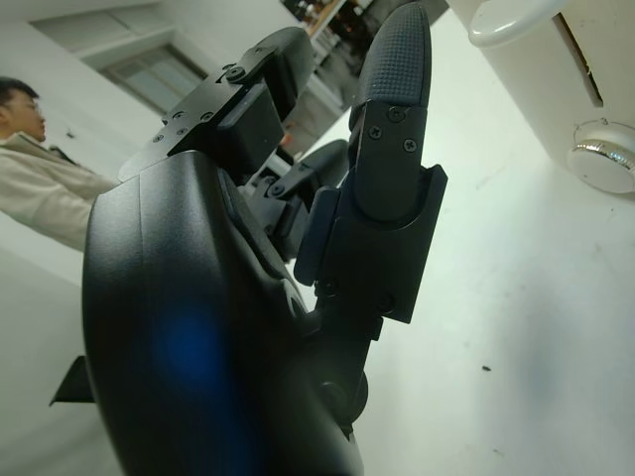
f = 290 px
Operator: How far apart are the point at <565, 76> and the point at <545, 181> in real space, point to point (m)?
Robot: The distance is about 0.079 m.
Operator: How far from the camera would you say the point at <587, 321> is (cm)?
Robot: 11.5 cm, roughly.
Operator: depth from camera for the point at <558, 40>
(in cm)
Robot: The depth is 8.7 cm.
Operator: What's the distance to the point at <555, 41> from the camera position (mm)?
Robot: Approximately 88 mm.
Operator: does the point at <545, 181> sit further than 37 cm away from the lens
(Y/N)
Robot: N
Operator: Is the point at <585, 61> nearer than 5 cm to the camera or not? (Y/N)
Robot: N
